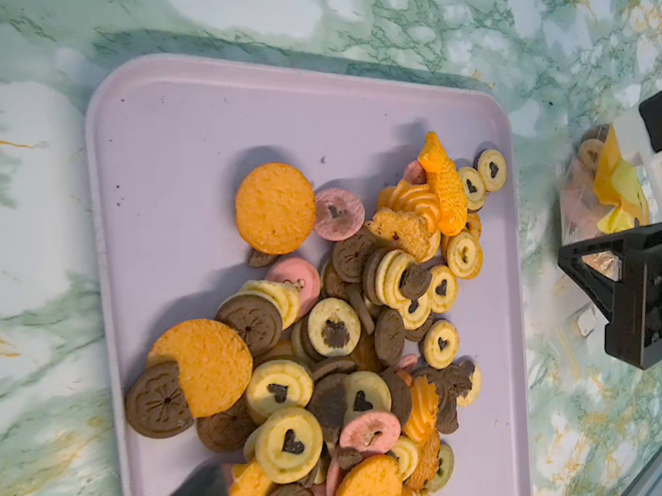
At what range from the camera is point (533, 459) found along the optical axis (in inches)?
15.76

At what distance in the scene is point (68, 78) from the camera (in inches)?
8.85

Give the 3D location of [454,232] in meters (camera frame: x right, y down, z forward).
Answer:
(0.082, -0.010, 0.300)

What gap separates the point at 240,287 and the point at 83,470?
0.09 m

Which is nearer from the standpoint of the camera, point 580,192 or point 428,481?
point 428,481

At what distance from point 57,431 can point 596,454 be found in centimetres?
46.5

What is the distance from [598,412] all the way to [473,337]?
0.23 meters

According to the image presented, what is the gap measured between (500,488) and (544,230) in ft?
0.69

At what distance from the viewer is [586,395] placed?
1.464 ft

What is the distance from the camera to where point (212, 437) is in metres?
0.25

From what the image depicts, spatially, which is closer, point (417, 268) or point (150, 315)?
point (150, 315)

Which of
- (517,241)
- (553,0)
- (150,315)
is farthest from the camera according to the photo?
(553,0)

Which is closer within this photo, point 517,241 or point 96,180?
point 96,180

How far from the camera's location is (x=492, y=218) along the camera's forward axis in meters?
0.36

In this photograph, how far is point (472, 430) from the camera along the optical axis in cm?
35.5

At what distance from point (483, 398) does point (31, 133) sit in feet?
1.02

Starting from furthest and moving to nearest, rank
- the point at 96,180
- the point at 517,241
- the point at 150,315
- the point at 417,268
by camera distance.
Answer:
the point at 517,241 > the point at 417,268 > the point at 150,315 > the point at 96,180

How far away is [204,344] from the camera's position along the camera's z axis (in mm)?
240

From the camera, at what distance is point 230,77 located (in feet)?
0.83

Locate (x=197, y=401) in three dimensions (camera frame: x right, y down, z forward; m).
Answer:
(-0.056, 0.064, 0.241)

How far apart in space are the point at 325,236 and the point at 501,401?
0.711ft

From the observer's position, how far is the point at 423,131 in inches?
12.50

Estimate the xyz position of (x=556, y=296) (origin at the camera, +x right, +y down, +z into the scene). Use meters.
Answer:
(0.213, 0.044, 0.413)
